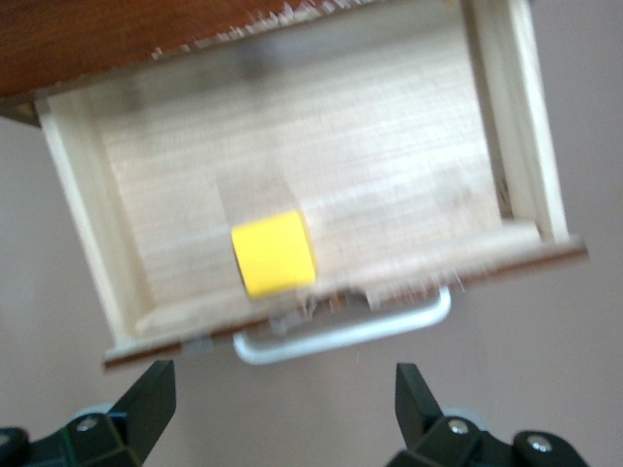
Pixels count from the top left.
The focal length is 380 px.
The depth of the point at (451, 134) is 28.7 centimetres.
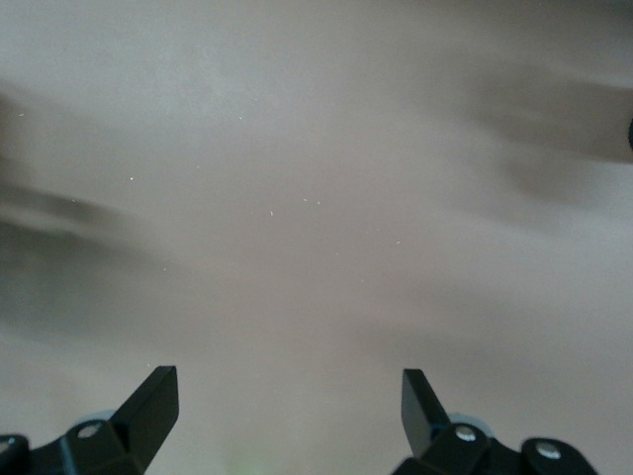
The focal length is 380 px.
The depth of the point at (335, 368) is 61.3 centimetres.
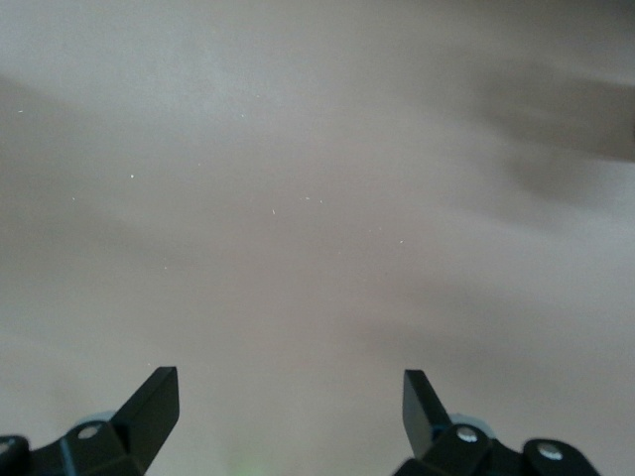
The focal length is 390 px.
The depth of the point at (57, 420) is 66.6 centimetres.
